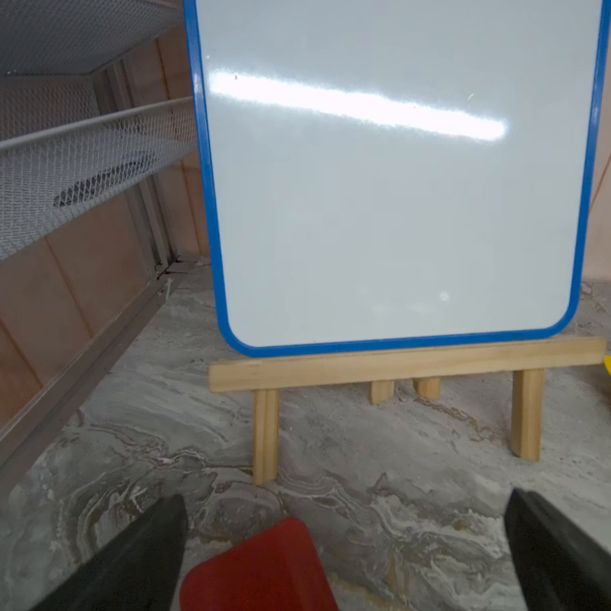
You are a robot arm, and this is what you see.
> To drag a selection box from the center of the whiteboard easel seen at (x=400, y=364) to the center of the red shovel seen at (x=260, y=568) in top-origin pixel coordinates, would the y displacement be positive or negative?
positive
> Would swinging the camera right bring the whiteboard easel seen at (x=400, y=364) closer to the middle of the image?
yes
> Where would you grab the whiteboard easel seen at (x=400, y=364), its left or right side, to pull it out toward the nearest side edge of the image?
right
